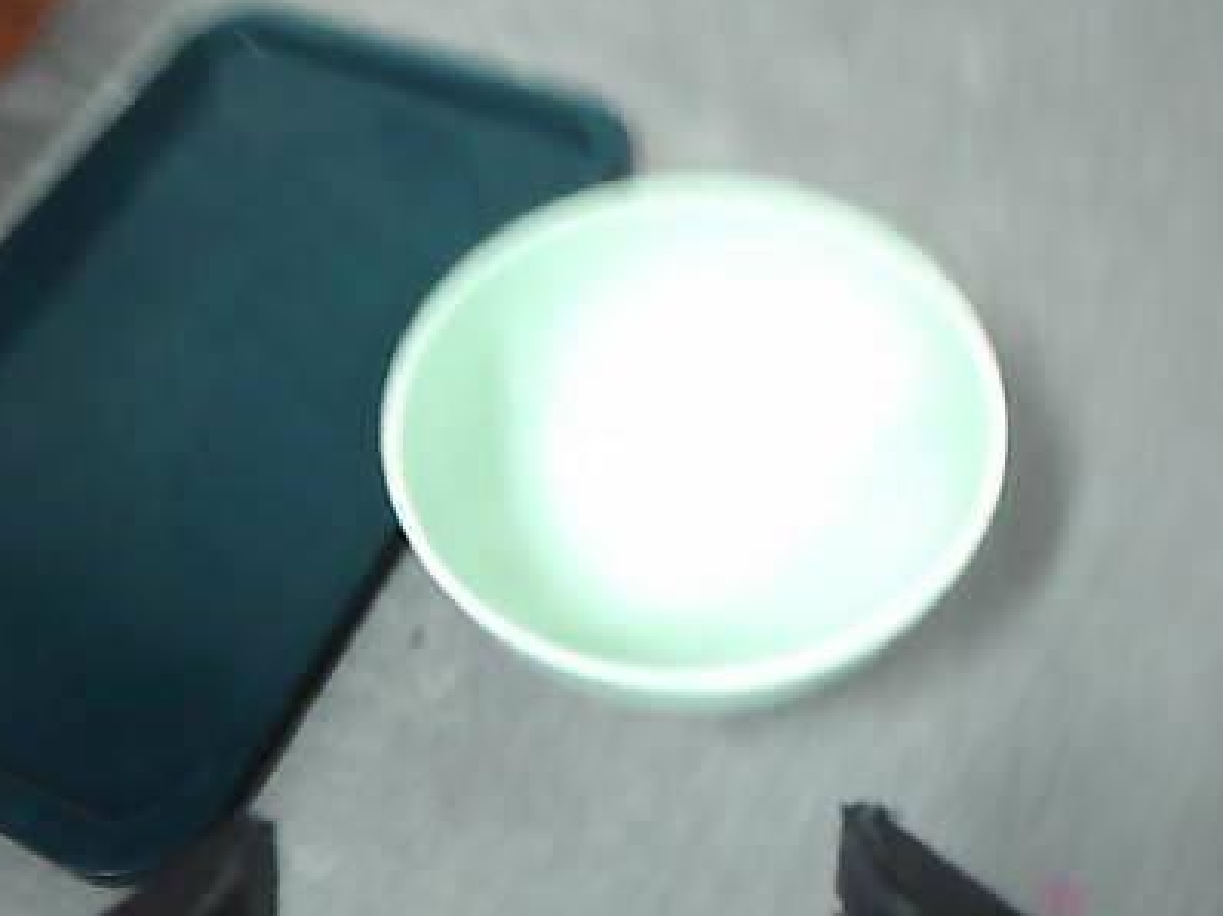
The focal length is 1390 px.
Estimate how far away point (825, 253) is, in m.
0.340
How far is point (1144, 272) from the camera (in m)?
0.384
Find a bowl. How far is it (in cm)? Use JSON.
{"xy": [696, 416], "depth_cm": 37.5}
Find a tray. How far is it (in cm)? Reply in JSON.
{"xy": [59, 579], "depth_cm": 35.9}
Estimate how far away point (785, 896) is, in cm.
30.5
